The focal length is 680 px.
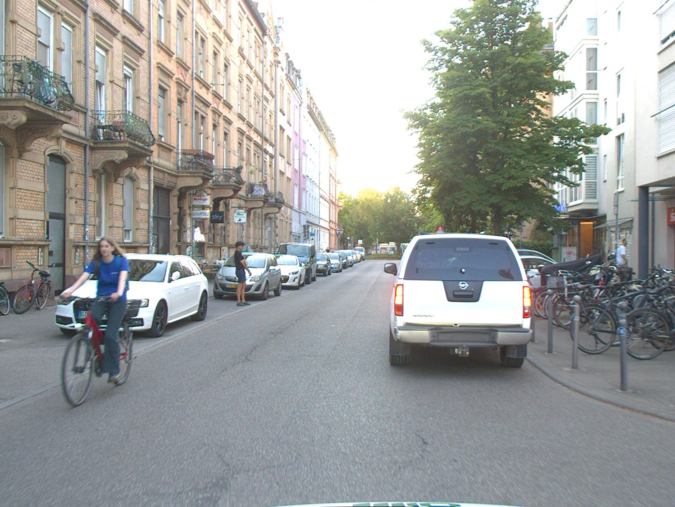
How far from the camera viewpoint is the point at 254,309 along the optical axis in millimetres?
18381

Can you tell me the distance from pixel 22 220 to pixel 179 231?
13.1 meters

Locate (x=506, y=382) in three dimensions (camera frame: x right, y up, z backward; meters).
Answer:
(1.99, -1.44, -7.93)

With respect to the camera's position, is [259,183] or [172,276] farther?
[259,183]

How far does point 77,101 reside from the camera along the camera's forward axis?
19793 mm

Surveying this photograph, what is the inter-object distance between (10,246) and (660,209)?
2361cm

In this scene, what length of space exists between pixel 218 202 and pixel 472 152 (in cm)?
1335

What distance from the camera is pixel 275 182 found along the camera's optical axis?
52.2 meters

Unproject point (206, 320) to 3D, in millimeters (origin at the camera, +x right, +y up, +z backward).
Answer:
(-2931, -1422, -15474)

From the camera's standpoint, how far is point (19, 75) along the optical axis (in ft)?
47.1

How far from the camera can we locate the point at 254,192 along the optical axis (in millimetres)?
41957

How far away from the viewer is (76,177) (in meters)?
19.5

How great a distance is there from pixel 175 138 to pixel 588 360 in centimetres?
2224

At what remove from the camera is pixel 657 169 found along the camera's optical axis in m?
18.7

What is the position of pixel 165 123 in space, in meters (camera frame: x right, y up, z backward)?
(-6.87, 4.95, -27.57)

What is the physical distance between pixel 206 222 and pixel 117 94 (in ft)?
37.3

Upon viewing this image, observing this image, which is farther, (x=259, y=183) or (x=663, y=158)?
(x=259, y=183)

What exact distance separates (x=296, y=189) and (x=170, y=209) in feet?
120

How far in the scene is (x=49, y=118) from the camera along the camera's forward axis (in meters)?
15.9

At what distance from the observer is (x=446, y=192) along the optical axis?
28.8 meters

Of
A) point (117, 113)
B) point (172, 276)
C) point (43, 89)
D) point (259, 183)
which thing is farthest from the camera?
point (259, 183)

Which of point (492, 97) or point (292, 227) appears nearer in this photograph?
point (492, 97)

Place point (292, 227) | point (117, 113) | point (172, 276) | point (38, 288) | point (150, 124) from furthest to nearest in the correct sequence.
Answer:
point (292, 227) > point (150, 124) > point (117, 113) > point (38, 288) > point (172, 276)
